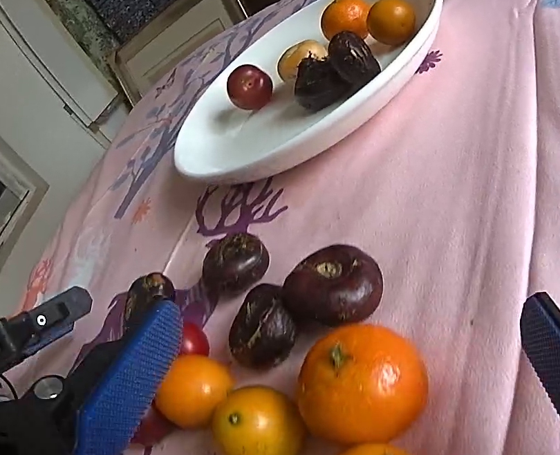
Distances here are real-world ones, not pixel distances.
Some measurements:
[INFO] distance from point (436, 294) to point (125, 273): 279 millimetres
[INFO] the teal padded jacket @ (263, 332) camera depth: teal padded jacket not visible
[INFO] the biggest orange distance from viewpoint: 122 millimetres
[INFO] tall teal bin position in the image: not in the image
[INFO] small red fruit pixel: (193, 339)
